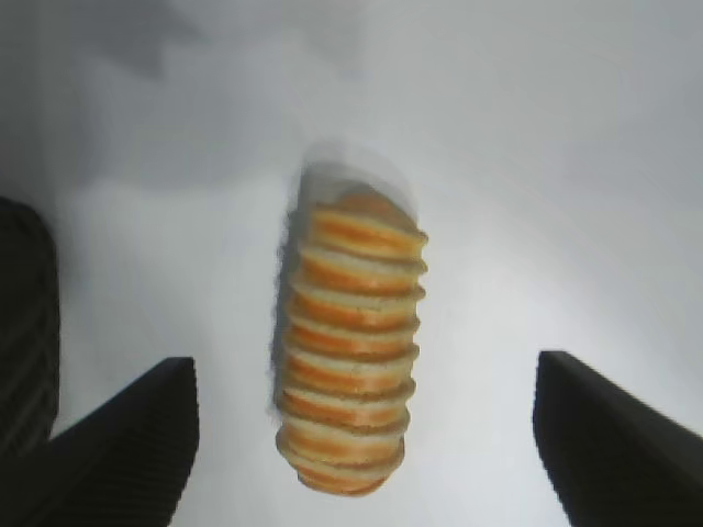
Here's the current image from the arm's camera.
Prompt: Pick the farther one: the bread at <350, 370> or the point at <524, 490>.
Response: the point at <524, 490>

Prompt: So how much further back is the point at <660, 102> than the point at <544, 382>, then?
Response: 9.9 cm

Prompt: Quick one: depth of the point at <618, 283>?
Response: 23.5 cm

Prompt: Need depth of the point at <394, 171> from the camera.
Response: 21.9 cm

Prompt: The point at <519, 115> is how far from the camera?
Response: 21.5 cm

